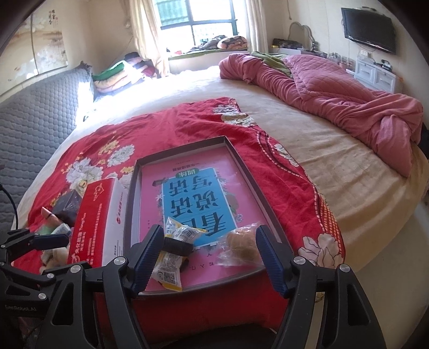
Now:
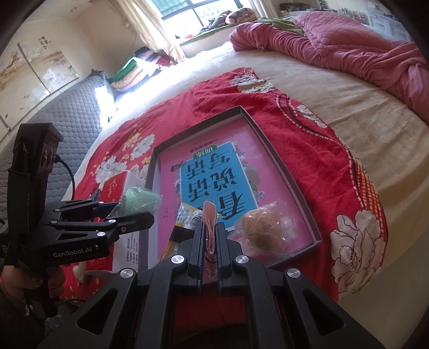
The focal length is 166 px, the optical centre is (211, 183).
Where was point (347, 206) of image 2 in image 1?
[311, 230]
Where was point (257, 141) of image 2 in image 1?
[237, 170]
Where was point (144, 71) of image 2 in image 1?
[129, 77]
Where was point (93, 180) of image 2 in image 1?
[64, 178]
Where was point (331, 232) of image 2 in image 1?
[298, 248]
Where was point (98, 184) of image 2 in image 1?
[69, 183]
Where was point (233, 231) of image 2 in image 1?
[215, 245]
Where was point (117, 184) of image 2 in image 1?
[103, 189]
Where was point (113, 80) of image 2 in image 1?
[97, 78]
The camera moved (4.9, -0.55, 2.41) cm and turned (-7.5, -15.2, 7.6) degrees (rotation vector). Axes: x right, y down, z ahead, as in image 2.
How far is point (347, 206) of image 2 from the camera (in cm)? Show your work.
Same point in image 1: (311, 230)
Lens distortion: too large to triangulate
Estimated depth ≈ 14.7 cm
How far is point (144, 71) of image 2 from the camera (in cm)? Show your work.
Same point in image 1: (129, 77)
Lens distortion: too large to triangulate
Estimated depth ≈ 147.7 cm
